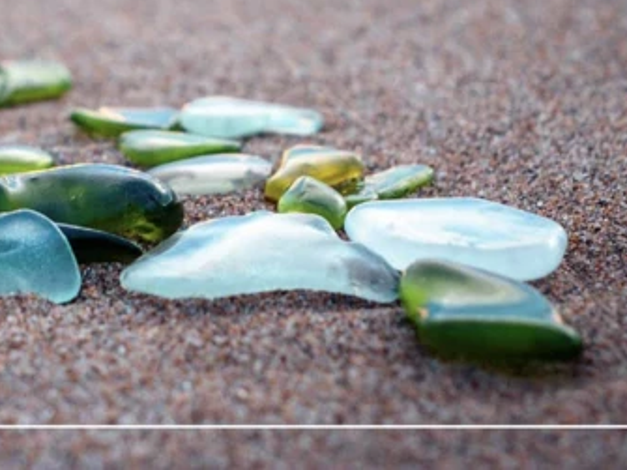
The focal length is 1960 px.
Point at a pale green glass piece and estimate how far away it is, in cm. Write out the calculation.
Position in the image: (261, 261)
Edge pixels: (130, 264), (395, 272)
Apparent span = √((395 - 130)² + (272 - 264)²) = 265 px
Actual span ≈ 3.6 cm
Depth = focal length · actual span / apparent span = 1960 · 3.6 / 265 = 26.6 cm
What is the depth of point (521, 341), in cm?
24.2
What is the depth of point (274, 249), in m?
0.265
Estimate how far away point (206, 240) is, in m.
0.270
